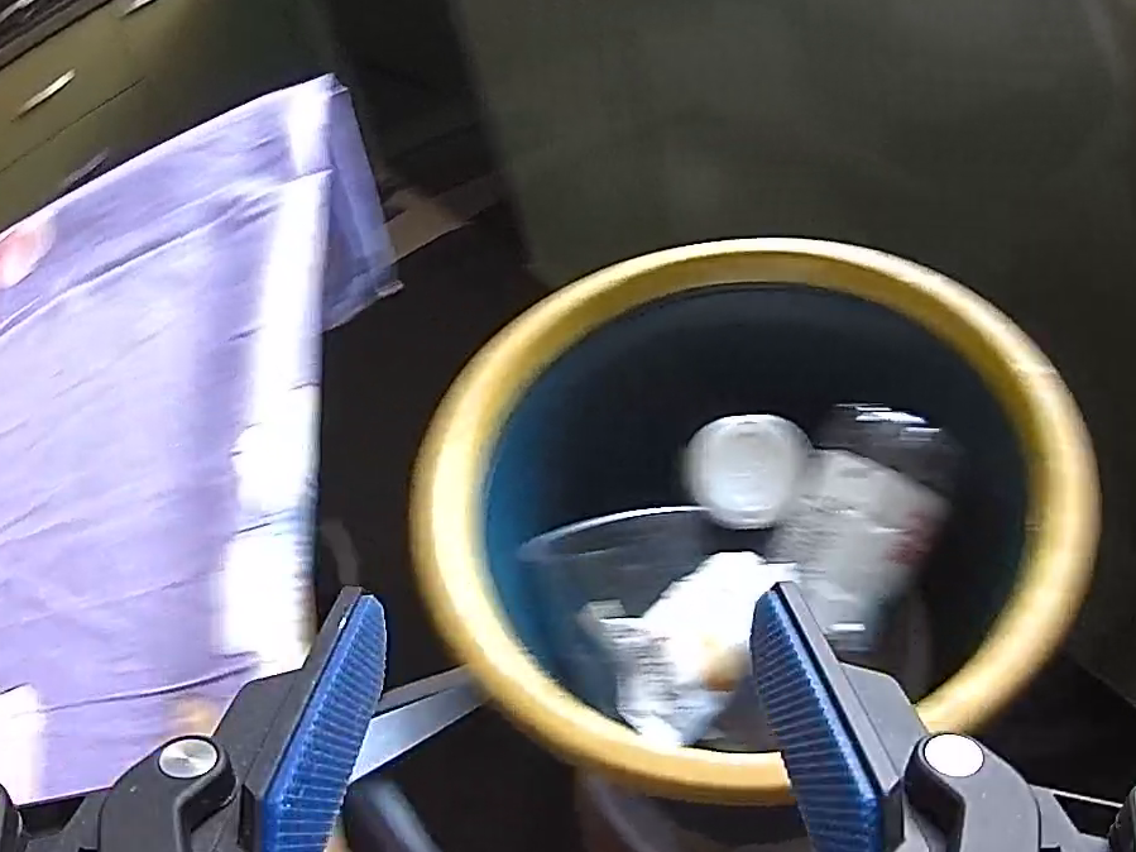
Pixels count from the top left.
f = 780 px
Query: Would the white bottle turn out too wide for fingers spreading to 9 cm? Return a boolean.
Result: false
Query: Quick one: in the image, is the yellow-rimmed blue bin at x=464, y=468 right of the white bottle or left of it?
Result: left
